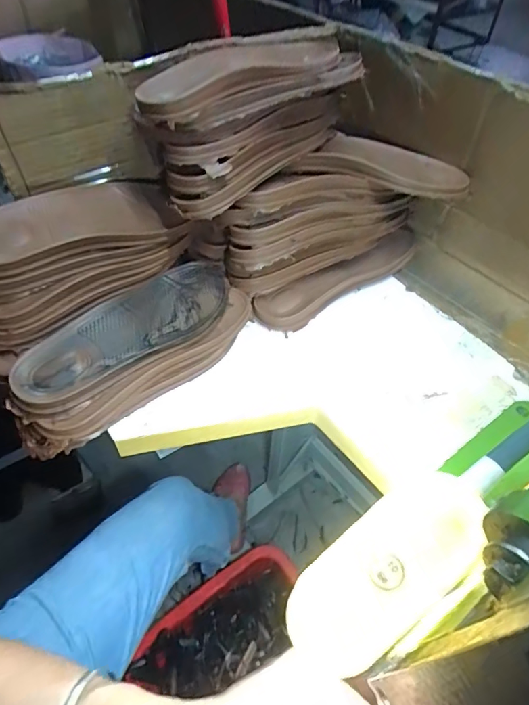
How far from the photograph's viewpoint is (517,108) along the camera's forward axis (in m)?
0.520

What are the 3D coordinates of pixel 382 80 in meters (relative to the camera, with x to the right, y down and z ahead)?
(0.168, -0.386, 0.629)

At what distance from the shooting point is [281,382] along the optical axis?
1.900ft

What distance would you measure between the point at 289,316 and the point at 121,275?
0.220m

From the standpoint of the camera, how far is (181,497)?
2.120 feet

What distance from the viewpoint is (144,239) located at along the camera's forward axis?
0.565 meters

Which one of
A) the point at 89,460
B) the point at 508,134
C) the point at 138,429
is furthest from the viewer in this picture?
the point at 89,460

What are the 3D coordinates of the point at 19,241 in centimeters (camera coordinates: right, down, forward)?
(-27.4, -12.4, 49.7)

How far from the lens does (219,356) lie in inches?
21.44

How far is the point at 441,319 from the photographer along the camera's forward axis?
60.9cm

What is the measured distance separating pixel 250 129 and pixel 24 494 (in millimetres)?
965

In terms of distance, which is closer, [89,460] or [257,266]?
[257,266]

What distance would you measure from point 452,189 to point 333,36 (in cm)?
28.0

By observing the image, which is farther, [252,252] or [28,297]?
[252,252]

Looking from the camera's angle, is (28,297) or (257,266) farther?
(257,266)

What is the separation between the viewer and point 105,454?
45.41 inches

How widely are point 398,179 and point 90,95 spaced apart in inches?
16.18

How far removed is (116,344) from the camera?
0.489 metres

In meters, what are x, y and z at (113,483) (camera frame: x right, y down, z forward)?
(-0.413, 0.357, 1.210)

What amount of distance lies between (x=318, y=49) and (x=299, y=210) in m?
0.237

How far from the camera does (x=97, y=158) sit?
0.599 metres

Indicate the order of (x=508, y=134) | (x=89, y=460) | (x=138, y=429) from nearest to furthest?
(x=138, y=429) → (x=508, y=134) → (x=89, y=460)

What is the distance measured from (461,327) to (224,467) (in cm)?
84.7
